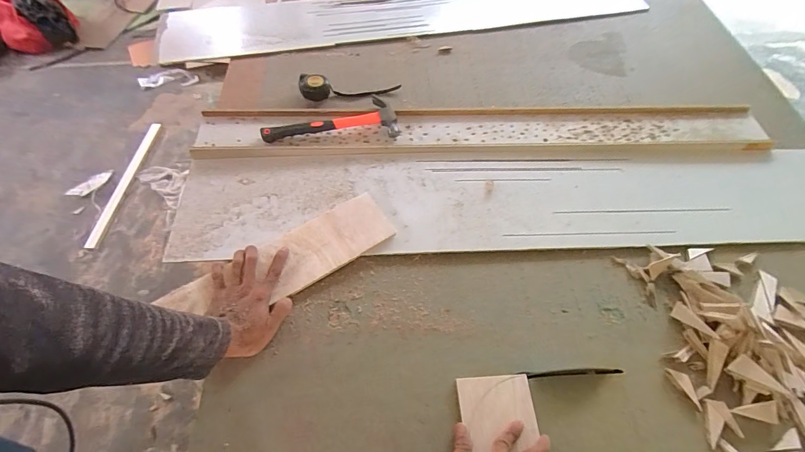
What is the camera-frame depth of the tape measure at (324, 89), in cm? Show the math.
Opposite edges: (298, 82), (401, 87)
Real size parallel to the image plane ≈ 22.9 cm
Apparent size = sqrt((401 - 298)^2 + (87 - 82)^2) = 103 px
Focal length ≈ 390 px
Distance from the camera = focal length * real size / apparent size = 390 * 22.9 / 103 = 86.7 cm
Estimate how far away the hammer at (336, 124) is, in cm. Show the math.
Opposite edges: (260, 129), (397, 123)
Real size parallel to the image plane ≈ 28.0 cm
Apparent size = sqrt((397 - 260)^2 + (129 - 123)^2) = 137 px
Distance from the camera = focal length * real size / apparent size = 390 * 28.0 / 137 = 79.7 cm
